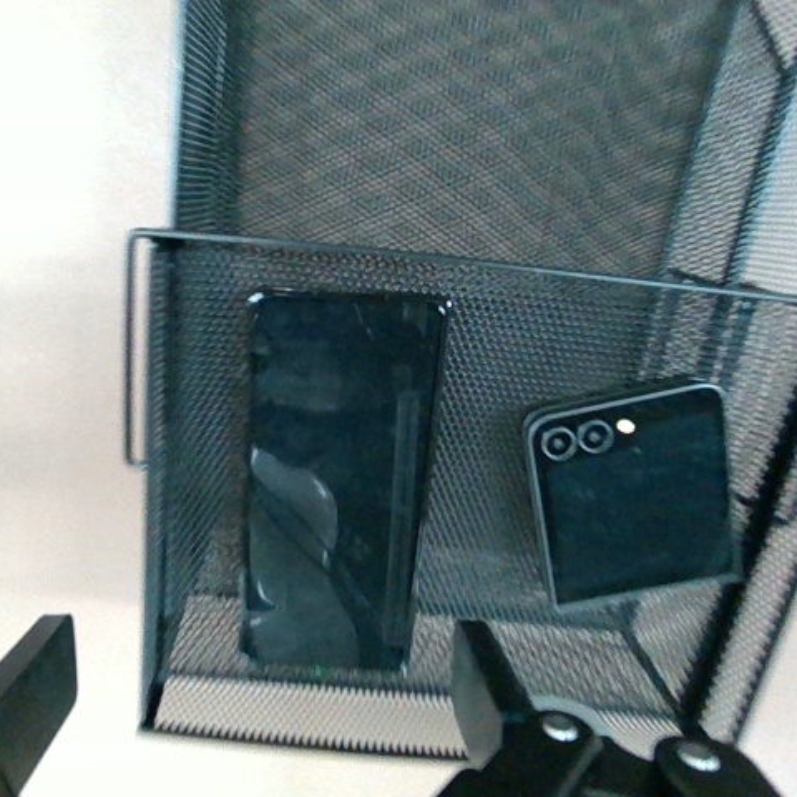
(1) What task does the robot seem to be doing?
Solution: It seems to be putting phones into a mesh container or taking them out.
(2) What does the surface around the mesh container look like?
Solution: A plain, pale surface
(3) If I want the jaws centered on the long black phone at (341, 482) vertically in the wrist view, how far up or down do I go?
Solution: up by 0.018 m
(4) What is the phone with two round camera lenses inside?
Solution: A black mesh basket
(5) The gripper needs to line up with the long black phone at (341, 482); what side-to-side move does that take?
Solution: right by 0.023 m
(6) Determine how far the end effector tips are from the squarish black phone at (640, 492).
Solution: 0.155 m
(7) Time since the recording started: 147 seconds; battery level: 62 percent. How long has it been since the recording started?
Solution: It has been 147 seconds since the recording started.
